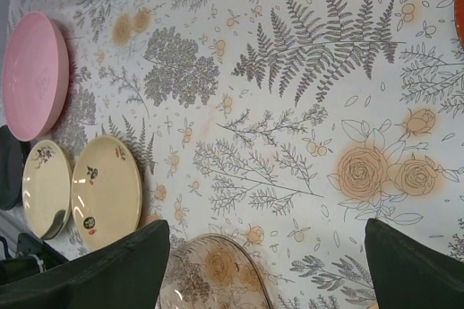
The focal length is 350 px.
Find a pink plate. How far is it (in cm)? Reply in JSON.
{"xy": [35, 65], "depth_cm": 58.4}
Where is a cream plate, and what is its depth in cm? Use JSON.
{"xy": [107, 187], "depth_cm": 46.1}
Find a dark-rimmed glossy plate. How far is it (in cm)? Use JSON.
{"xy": [7, 153], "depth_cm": 61.2}
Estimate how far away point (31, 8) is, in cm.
59.4
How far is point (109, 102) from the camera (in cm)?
46.3
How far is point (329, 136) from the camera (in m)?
0.29
